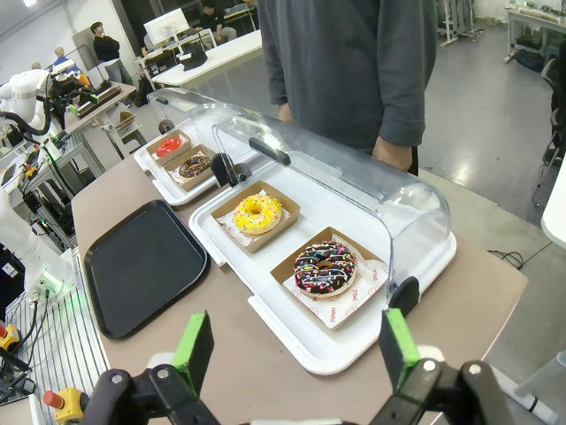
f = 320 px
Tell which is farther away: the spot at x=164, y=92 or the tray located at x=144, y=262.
The spot at x=164, y=92.
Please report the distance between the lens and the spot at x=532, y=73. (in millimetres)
2333 millimetres.
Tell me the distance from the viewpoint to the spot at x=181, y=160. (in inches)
34.3 inches.
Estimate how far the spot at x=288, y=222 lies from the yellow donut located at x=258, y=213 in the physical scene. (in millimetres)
61 millimetres.
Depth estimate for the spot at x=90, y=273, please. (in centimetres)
66.3 centimetres.
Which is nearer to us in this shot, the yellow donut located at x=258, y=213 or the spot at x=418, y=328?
The spot at x=418, y=328.
